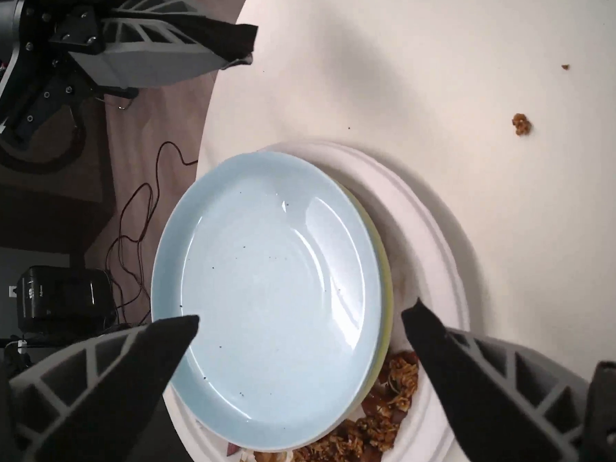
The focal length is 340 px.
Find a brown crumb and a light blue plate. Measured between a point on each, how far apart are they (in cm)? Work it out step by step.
Brown crumb: at (522, 124), depth: about 16.4 cm
Light blue plate: at (267, 252), depth: about 23.5 cm
Offset across the image: about 15.6 cm
Depth offset = 23.5 - 16.4 = 7.1 cm
Straight-line distance = sqrt(offset across the image^2 + depth offset^2) = sqrt(15.6^2 + 7.1^2) = 17.1 cm
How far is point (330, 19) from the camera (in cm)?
25.8
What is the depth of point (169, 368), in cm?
9.3
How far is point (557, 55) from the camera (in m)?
0.157
